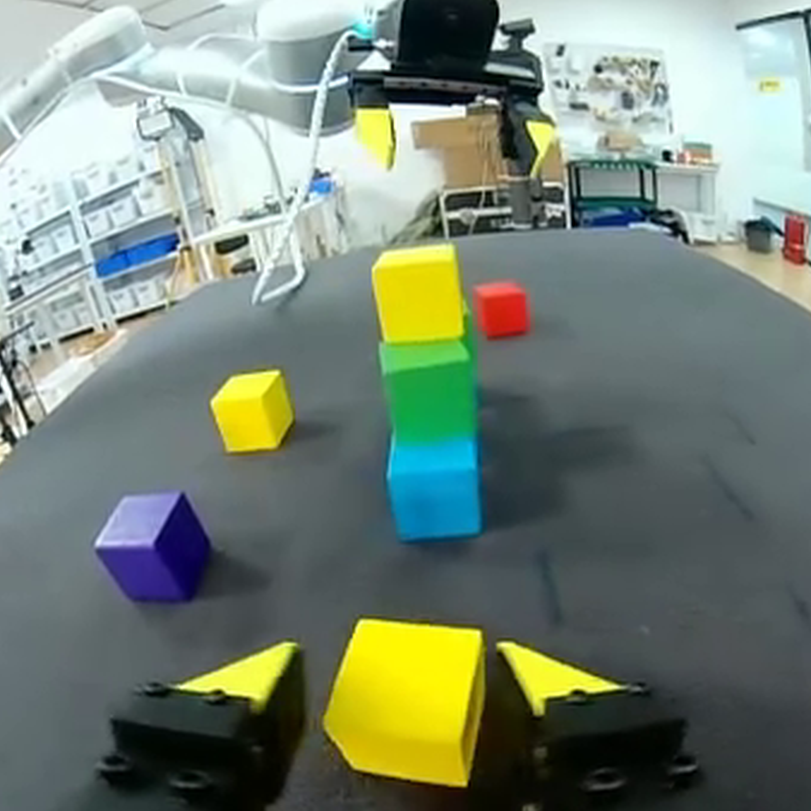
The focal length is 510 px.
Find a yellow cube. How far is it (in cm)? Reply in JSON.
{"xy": [253, 413], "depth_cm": 24.1}
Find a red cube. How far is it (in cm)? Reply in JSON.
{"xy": [500, 303], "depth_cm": 32.1}
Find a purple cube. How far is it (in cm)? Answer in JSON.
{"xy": [152, 543], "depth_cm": 15.4}
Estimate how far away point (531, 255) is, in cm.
51.7
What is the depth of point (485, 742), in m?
0.115
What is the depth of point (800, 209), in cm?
303.0
